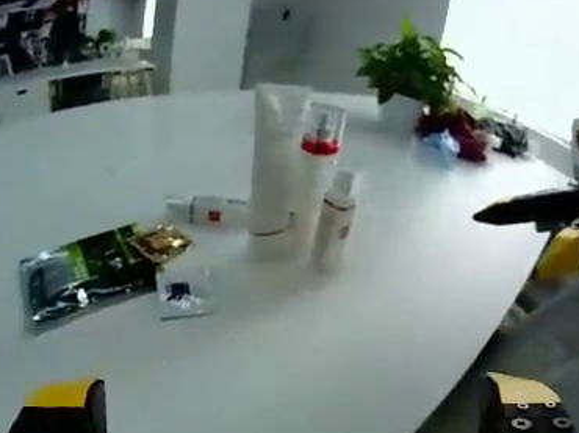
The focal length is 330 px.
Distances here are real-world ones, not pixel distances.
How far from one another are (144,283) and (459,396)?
313 mm

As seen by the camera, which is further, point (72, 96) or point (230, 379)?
point (72, 96)

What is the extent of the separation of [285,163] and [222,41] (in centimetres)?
274.9

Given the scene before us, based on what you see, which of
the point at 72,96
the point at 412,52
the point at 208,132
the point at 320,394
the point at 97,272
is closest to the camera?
the point at 320,394

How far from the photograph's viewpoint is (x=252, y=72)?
3356 mm

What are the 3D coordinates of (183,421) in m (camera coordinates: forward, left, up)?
(0.190, 0.074, -0.141)

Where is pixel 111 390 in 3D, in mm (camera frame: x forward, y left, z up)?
(197, 133, -128)

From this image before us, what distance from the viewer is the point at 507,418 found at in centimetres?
6.5

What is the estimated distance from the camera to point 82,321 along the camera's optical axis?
244 mm

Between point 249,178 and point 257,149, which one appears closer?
point 257,149

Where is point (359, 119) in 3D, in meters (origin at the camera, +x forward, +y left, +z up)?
(1.096, -0.240, 0.336)

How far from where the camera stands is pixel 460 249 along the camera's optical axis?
1.467 ft

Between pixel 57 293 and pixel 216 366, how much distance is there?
0.179m

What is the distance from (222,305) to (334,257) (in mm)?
129

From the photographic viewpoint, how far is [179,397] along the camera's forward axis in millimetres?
206

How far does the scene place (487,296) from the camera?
359 mm

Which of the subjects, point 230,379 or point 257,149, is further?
point 257,149

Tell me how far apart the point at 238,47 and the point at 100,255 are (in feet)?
9.359

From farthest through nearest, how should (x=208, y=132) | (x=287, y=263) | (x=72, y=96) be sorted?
1. (x=72, y=96)
2. (x=208, y=132)
3. (x=287, y=263)

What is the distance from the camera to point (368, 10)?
7.618 feet

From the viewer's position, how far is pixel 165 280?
0.306 metres

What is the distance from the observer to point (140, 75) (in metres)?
2.551

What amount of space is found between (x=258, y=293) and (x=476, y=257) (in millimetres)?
332
